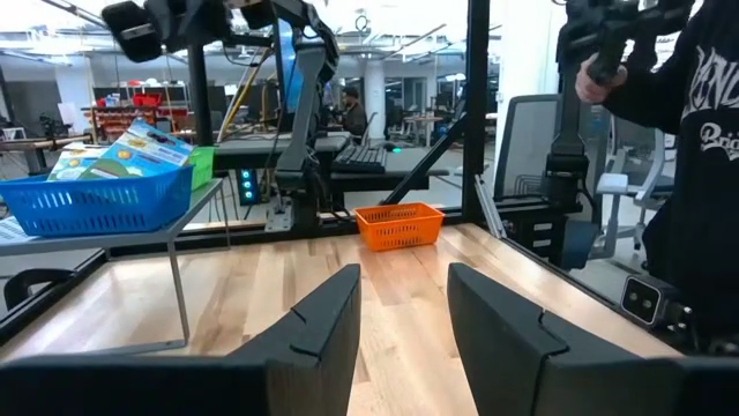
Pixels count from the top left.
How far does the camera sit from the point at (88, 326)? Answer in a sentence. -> In this image, the depth of the point at (88, 326) is roughly 45.8 centimetres.
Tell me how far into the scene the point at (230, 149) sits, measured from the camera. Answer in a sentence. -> The point at (230, 149) lies at roughly 110.0 centimetres from the camera.
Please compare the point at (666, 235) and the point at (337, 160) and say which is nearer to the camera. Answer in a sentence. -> Between the point at (666, 235) and the point at (337, 160), the lens is nearest to the point at (666, 235).
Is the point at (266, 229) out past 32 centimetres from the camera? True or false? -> true
